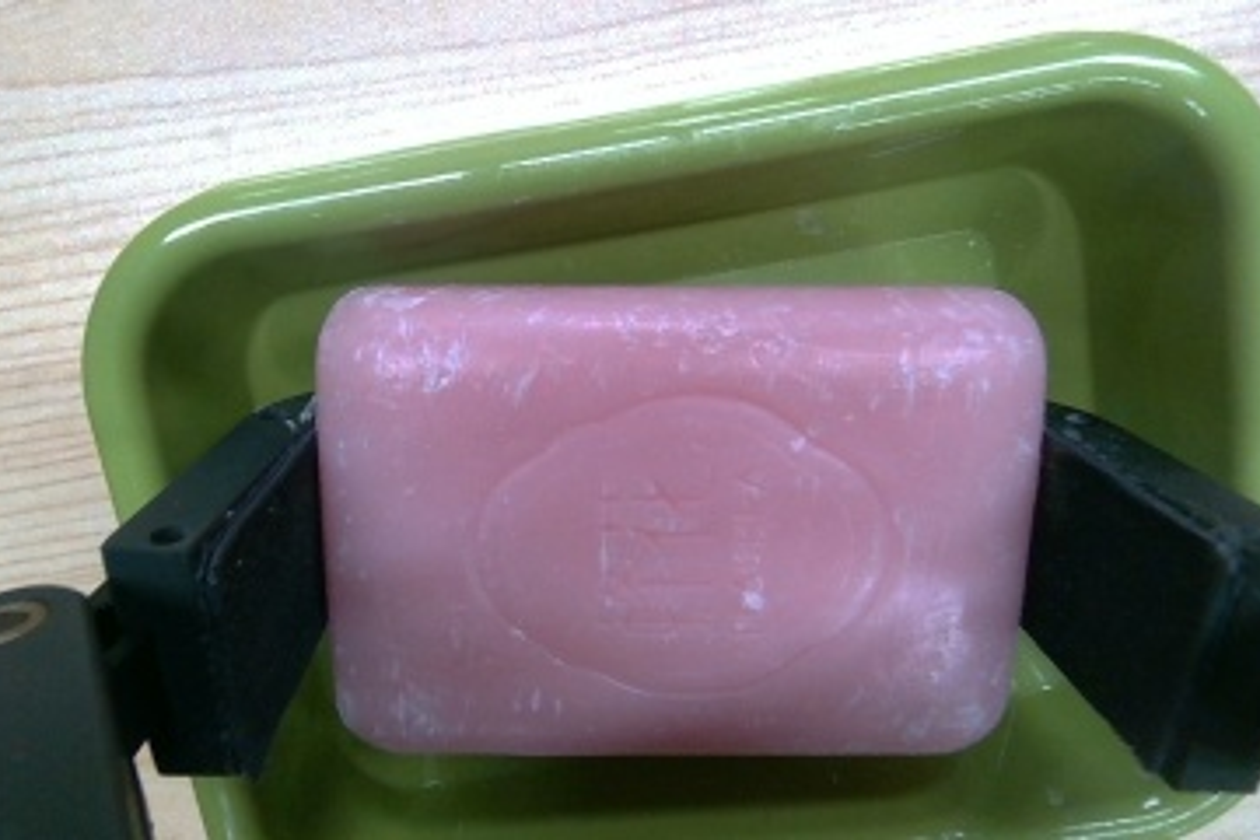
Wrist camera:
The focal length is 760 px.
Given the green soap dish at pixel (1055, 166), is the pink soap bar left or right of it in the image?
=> left
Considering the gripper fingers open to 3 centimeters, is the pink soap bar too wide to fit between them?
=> Yes
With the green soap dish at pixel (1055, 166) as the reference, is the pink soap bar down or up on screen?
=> down
